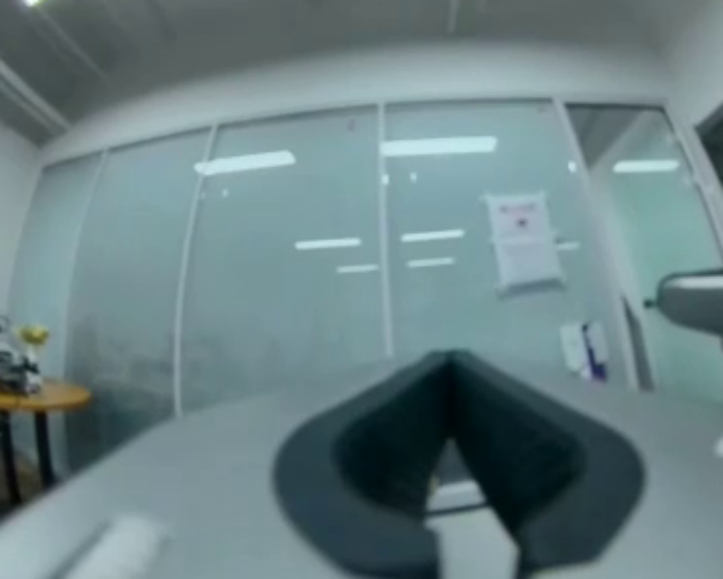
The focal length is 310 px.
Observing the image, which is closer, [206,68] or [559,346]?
[559,346]

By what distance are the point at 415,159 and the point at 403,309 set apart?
75.2 cm

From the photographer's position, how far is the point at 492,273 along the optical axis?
128.7 centimetres

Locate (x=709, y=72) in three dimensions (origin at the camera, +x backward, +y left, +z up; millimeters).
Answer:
(-780, -2146, 1235)

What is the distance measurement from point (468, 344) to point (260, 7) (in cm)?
283.3

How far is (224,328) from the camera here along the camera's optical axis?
4.973 feet

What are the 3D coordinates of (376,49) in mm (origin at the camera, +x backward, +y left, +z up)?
(-1606, -20, 1531)

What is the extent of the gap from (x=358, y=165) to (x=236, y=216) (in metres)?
0.693

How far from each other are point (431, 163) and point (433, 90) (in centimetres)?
51.9

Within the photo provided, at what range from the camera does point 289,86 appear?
5.528ft

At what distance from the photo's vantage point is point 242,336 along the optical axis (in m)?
1.488

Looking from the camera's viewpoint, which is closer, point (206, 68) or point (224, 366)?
point (224, 366)

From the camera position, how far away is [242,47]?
1848 mm

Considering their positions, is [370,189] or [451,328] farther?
[370,189]

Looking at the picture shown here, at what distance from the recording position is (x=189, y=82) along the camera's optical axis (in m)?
1.889

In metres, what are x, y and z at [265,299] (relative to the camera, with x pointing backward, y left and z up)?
(-1.490, 0.448, -0.055)

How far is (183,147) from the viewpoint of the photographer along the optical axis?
1.775 m

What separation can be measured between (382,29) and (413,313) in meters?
1.895

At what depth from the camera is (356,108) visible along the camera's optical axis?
5.084 ft

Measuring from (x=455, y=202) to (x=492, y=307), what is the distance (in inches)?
20.73

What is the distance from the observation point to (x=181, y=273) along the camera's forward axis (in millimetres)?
1608
